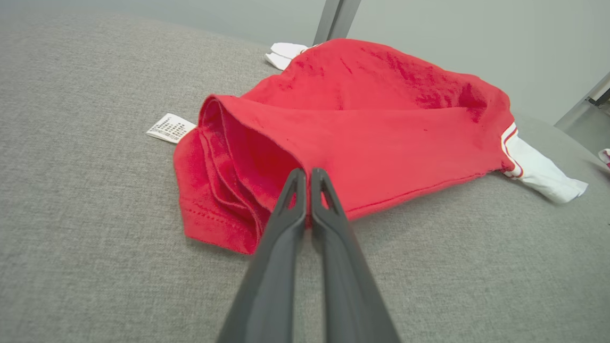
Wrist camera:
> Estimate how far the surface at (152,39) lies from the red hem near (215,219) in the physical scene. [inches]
About 9.7 inches
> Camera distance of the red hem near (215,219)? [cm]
About 14.8 centimetres
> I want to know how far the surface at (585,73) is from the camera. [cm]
About 81.2 centimetres
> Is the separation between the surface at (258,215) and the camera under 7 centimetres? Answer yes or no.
No
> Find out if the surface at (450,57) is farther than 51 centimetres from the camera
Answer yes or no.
Yes
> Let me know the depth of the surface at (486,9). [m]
About 0.634 metres
